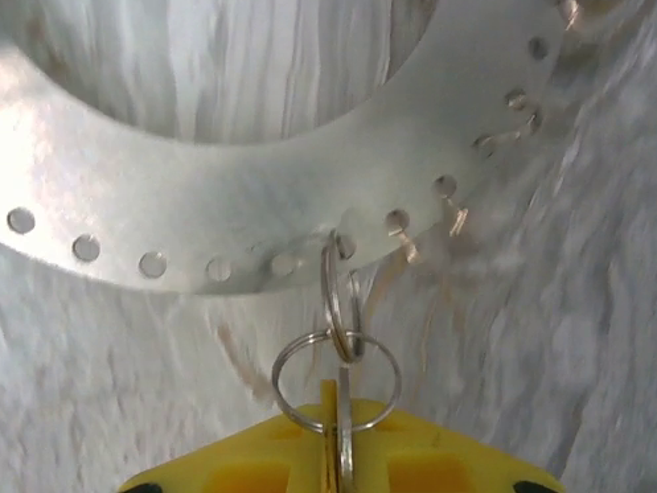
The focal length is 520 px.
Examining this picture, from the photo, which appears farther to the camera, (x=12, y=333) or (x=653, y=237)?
(x=653, y=237)

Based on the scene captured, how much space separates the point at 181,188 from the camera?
0.360 ft

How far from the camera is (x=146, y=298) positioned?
0.12m

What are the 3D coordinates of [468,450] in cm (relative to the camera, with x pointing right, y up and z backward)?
(1.9, -2.8, -7.2)

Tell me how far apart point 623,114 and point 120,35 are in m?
0.12

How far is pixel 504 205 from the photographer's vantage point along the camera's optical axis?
13.1 cm

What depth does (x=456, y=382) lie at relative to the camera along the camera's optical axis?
140 millimetres

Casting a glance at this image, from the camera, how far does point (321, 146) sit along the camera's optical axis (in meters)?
0.12

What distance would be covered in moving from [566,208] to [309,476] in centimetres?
10.3

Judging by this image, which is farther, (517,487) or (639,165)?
(639,165)

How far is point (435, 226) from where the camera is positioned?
0.13m

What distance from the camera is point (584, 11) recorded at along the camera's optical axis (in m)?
0.12

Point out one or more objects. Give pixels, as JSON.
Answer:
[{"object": "thin metal key blade", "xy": [340, 456]}]

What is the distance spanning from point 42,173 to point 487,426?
12.8 cm

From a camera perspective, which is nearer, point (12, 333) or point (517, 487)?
point (517, 487)

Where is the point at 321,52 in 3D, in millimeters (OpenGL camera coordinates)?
(-1, 43, -112)

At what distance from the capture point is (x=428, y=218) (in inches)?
5.00

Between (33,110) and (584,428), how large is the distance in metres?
0.17
